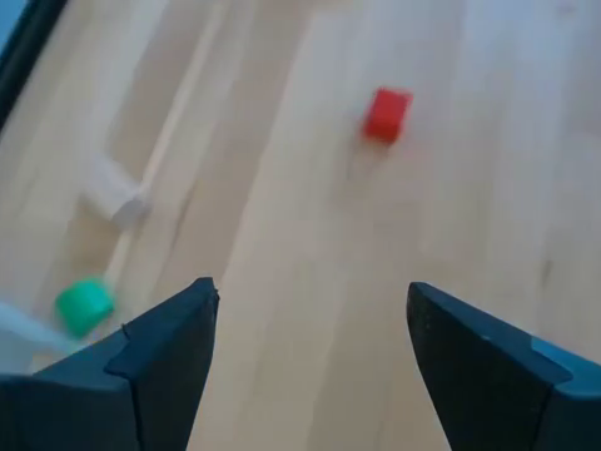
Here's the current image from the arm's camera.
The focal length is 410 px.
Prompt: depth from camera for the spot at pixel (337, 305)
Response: Roughly 31.0 cm

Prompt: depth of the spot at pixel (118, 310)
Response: Roughly 30.8 cm

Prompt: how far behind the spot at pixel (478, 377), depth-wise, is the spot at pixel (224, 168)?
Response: Roughly 26.9 cm

